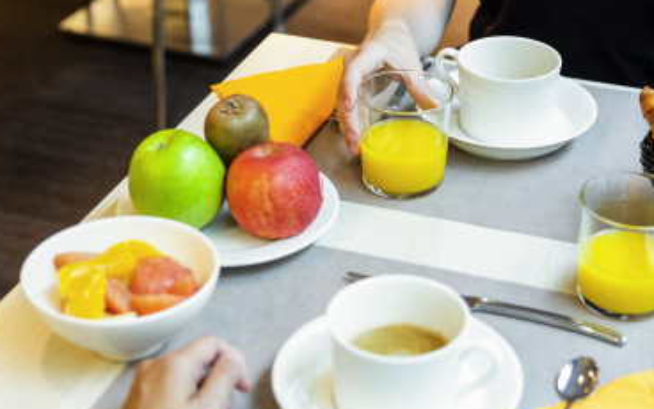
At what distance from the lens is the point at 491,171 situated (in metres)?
1.24

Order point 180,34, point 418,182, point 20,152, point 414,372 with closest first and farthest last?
point 414,372, point 418,182, point 20,152, point 180,34

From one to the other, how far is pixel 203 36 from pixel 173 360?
2474 millimetres

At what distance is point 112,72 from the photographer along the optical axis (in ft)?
10.3

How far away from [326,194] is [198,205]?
6.0 inches

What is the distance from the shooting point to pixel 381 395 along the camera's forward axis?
848mm

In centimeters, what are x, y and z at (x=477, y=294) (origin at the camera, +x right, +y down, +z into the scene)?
(14, 9, 104)

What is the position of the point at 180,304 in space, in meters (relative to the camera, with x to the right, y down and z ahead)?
(-0.12, 0.08, 0.93)

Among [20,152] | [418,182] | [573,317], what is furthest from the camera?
[20,152]

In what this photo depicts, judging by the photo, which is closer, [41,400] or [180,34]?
[41,400]

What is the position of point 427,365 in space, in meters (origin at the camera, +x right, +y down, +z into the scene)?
(0.08, 0.12, 0.83)

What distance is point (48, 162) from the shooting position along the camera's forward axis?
2747 millimetres

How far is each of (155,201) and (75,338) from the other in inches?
7.6

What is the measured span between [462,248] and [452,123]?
0.24 m

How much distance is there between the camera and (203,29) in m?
3.32

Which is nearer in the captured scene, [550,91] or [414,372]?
[414,372]

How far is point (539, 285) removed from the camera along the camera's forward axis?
105cm

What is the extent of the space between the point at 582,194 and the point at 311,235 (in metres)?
0.27

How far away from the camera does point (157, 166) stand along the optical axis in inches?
42.5

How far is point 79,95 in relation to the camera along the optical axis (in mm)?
3040

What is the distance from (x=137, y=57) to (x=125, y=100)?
273mm

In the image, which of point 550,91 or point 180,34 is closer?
point 550,91

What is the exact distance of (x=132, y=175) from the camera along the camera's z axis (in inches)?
43.6
